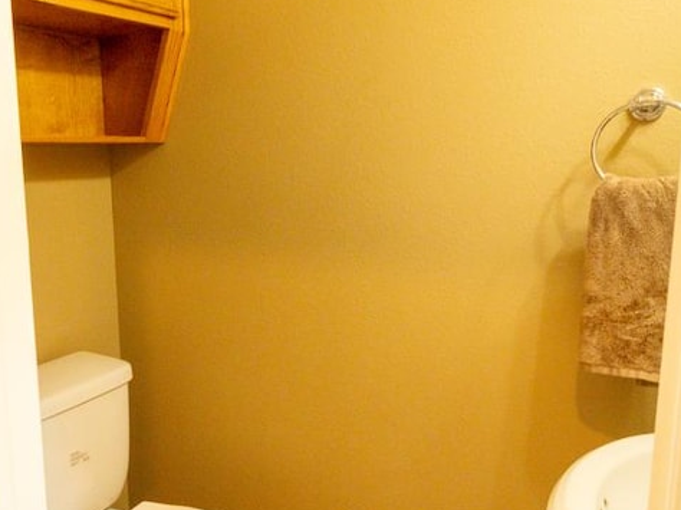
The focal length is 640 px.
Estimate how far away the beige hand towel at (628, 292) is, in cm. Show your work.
Opposite edges: (634, 177), (616, 377)
Real size ≈ 35.5 cm
Size in the image = sqrt((634 - 616)^2 + (377 - 177)^2) = 201 px
Depth = focal length * real size / size in the image = 640 * 35.5 / 201 = 113.0 cm
